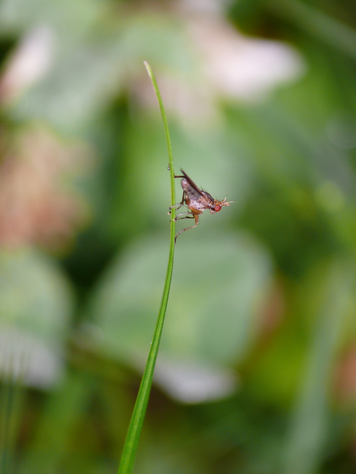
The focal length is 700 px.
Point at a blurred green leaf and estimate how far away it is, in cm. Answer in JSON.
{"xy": [192, 301], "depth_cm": 11.3}
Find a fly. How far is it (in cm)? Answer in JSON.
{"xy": [195, 202], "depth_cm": 7.3}
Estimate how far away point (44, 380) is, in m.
0.098
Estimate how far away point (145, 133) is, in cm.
12.3
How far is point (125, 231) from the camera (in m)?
0.122
